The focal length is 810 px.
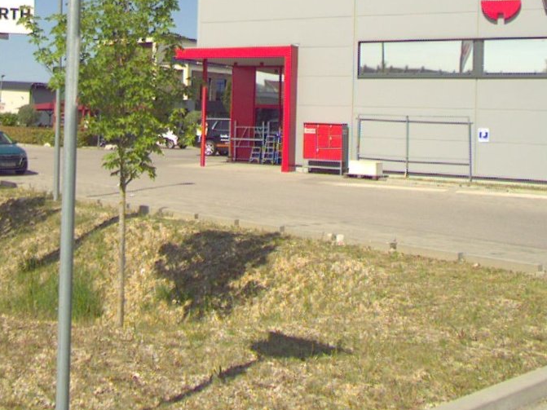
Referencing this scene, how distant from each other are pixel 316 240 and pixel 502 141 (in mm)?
14938

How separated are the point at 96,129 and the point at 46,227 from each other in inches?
267

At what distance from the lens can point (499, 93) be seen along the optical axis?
26.6 metres

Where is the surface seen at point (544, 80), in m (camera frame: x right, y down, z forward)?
(8.05, -3.72, 26.00)

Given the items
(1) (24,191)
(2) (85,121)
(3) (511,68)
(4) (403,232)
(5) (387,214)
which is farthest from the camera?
(3) (511,68)

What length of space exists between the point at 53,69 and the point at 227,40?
20670 millimetres

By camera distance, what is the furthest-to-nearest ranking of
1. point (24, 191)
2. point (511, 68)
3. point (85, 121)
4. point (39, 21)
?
point (511, 68) > point (24, 191) > point (39, 21) > point (85, 121)

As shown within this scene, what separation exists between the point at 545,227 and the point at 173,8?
31.2 ft

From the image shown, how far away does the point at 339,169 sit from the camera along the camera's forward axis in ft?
94.9

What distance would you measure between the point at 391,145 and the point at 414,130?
2.91 ft

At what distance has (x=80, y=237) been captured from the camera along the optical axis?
15.3m

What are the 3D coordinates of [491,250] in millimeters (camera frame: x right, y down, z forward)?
(3147, 608, 12953)

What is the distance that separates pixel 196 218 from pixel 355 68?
14.2 metres

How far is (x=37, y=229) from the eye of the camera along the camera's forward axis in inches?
641

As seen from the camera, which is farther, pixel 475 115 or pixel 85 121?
pixel 475 115

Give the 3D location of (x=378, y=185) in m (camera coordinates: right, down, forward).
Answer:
(2.94, -0.60, 24.33)

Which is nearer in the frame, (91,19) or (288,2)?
(91,19)

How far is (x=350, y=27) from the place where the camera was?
28243 mm

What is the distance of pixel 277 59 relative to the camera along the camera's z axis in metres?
31.3

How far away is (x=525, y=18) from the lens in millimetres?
26020

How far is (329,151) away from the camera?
28241 millimetres

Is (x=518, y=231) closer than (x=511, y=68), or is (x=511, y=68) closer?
(x=518, y=231)

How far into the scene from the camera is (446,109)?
27.4 m
